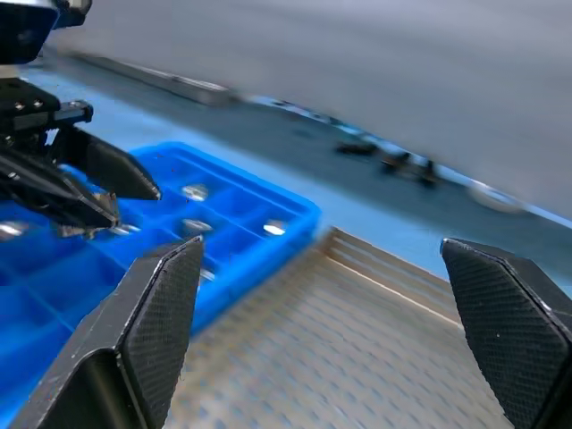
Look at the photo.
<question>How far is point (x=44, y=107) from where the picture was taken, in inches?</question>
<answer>8.5 in</answer>
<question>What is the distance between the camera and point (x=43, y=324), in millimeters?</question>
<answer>249 mm</answer>
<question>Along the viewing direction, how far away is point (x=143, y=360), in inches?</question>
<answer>2.5 in</answer>
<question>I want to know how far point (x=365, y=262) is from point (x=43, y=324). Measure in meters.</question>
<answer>0.295 m</answer>
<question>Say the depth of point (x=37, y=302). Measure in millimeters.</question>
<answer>250 mm</answer>
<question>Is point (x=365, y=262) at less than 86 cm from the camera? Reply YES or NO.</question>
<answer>YES</answer>
